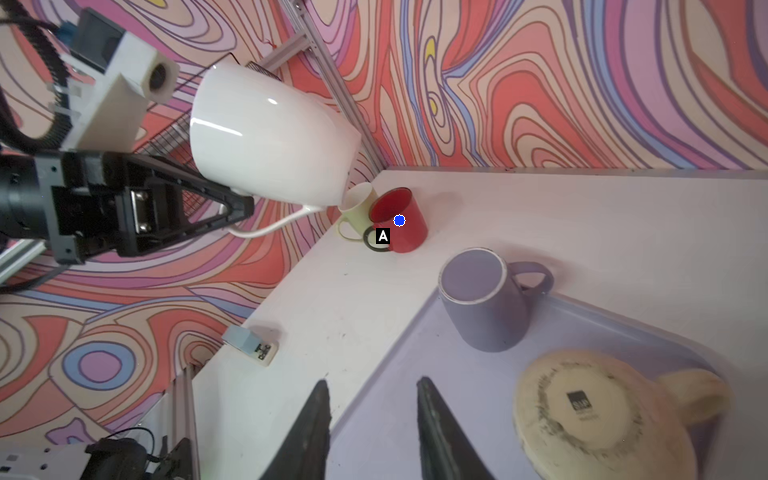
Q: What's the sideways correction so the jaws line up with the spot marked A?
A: 2.2 inches to the right
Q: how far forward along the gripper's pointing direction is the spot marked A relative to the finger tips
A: 14.2 inches
